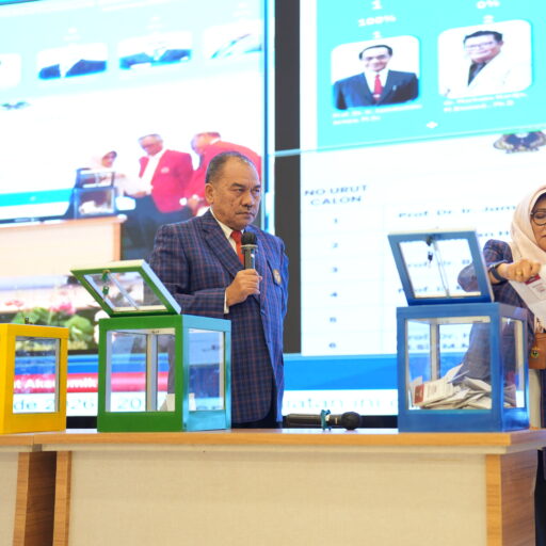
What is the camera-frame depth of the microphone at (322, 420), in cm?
315.0
